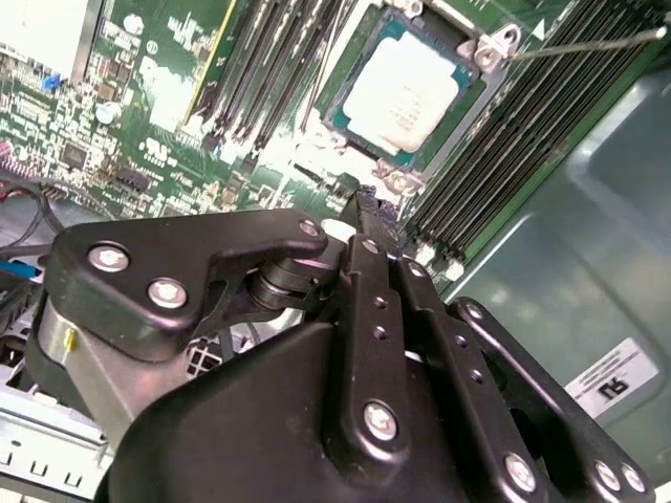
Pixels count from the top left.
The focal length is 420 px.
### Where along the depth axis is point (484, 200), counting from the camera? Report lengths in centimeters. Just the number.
22.3

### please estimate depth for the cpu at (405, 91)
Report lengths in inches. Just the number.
7.5

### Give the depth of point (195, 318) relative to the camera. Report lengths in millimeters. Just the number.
70

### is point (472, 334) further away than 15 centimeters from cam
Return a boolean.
False

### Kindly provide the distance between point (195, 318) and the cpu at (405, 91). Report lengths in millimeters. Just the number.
156

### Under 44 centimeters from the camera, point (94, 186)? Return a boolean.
True

